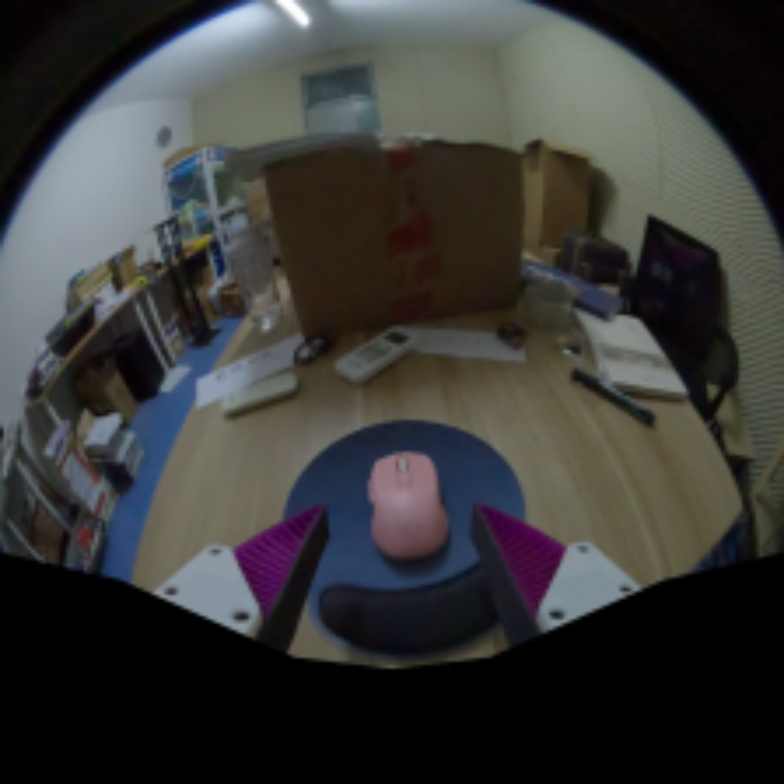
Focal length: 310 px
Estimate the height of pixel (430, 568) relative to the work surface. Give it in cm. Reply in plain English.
Its height is 0.0 cm.
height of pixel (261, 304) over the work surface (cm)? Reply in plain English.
It's 5.6 cm up.
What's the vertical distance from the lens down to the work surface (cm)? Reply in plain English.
It's 26.1 cm up.
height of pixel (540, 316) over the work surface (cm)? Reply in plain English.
Its height is 2.1 cm.
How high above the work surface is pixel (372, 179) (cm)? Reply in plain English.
It's 26.0 cm up.
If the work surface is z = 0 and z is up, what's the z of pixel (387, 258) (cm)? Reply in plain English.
Its height is 12.7 cm.
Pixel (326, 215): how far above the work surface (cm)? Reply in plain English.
Its height is 21.3 cm.
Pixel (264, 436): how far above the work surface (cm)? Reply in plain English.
It's 0.0 cm up.
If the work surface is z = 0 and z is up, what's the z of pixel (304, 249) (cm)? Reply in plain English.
It's 16.7 cm up.
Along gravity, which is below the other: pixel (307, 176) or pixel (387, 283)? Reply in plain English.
Pixel (387, 283) is lower.
